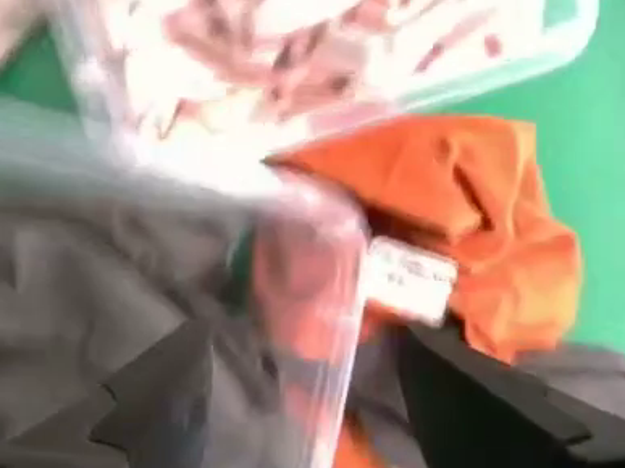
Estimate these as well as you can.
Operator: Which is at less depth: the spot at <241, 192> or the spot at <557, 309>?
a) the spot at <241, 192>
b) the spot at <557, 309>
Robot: a
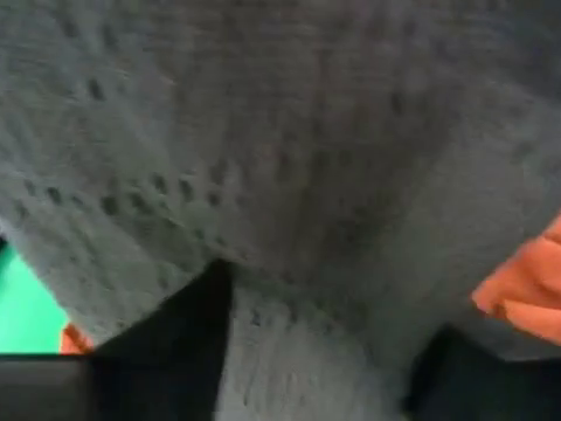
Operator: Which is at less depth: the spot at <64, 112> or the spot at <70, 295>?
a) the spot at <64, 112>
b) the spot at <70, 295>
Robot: a
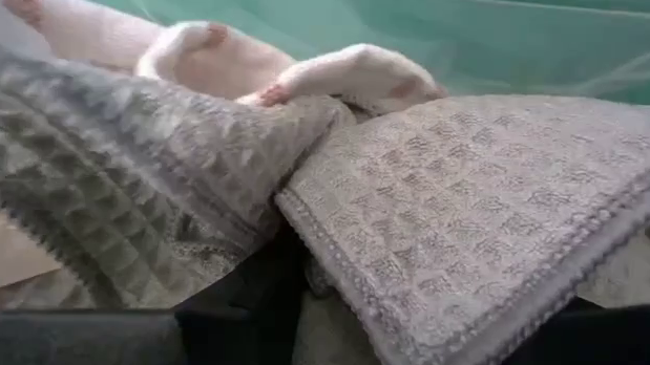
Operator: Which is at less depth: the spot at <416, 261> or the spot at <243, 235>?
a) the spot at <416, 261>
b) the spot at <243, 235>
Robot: a
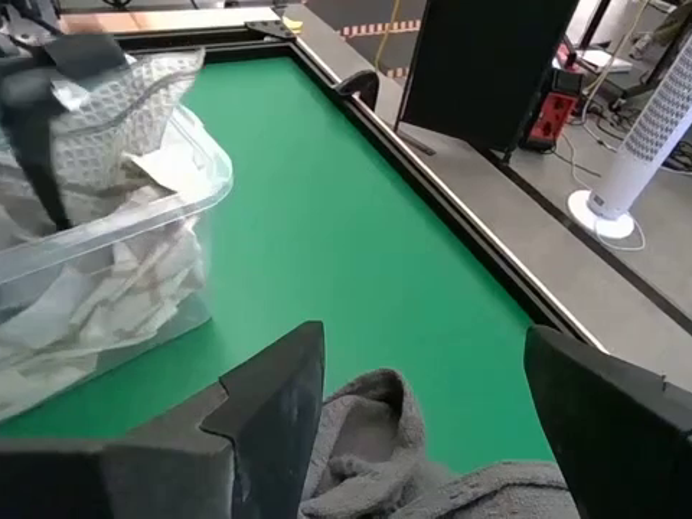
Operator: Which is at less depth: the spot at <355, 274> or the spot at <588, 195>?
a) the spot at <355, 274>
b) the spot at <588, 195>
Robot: a
